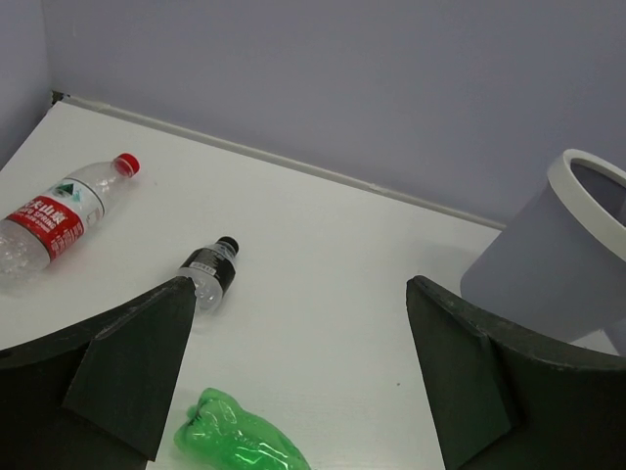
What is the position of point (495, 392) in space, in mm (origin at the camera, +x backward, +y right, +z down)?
(-77, 37, 31)

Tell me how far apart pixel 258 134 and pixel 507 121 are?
18.83 inches

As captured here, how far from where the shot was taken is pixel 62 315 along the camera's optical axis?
1.316 ft

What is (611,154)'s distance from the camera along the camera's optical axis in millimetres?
801

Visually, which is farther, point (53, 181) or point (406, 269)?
point (406, 269)

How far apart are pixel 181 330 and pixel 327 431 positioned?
354 mm

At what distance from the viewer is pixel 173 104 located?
672mm

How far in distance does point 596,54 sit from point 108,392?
0.842 m

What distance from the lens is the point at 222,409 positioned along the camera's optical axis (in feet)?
1.133

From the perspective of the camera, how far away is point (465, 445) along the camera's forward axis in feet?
0.309

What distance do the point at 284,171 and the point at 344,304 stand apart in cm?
28.9

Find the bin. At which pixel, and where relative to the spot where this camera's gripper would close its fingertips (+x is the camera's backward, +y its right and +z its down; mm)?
(558, 264), offset (-371, 338, 17)

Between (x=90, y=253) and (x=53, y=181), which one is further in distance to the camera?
(x=53, y=181)

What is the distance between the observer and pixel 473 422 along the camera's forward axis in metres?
0.089

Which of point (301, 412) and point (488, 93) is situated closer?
point (301, 412)

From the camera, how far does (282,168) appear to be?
72.1 cm

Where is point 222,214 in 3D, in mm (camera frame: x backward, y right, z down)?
(-587, -143, -39)

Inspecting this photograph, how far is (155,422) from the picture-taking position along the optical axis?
11.3 centimetres
